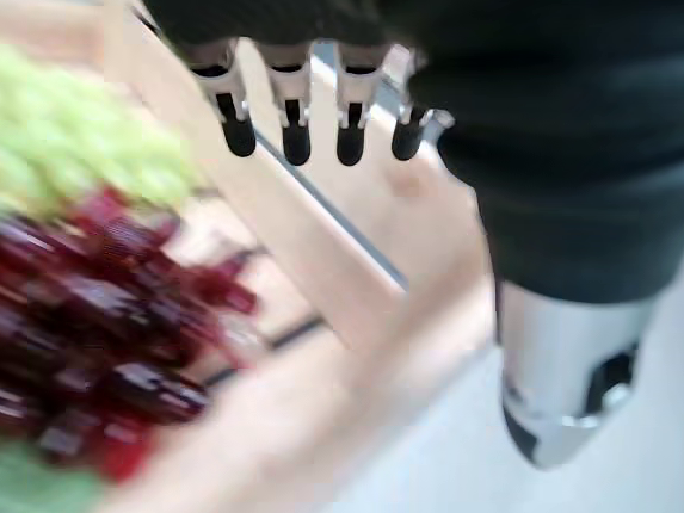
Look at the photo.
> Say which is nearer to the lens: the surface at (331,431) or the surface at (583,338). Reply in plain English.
In the comparison between the surface at (331,431) and the surface at (583,338), the closer to the camera is the surface at (583,338).
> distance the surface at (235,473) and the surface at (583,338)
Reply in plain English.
Straight-line distance, the surface at (235,473) to the surface at (583,338): 15.1 cm.
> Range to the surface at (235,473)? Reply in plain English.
Relative to the camera, the surface at (235,473) sits at a depth of 15.9 cm.
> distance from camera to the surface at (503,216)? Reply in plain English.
The distance from the camera to the surface at (503,216) is 6.4 cm.
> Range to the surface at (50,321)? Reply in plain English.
The z-distance from the camera to the surface at (50,321) is 13.2 cm.
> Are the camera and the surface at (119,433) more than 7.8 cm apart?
yep
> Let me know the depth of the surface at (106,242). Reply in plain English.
The depth at the surface at (106,242) is 14.9 cm.
